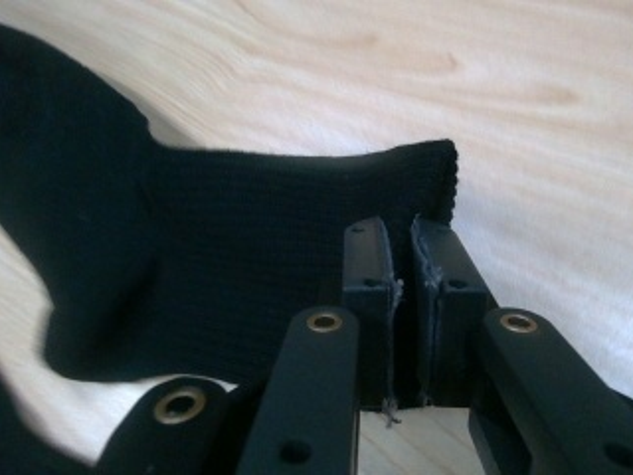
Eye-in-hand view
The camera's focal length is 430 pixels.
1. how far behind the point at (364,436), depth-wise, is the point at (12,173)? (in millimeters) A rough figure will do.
Around 87 millimeters, I think.
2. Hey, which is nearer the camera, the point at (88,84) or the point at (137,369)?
The point at (137,369) is closer to the camera.
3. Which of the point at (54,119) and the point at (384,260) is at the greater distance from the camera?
The point at (54,119).
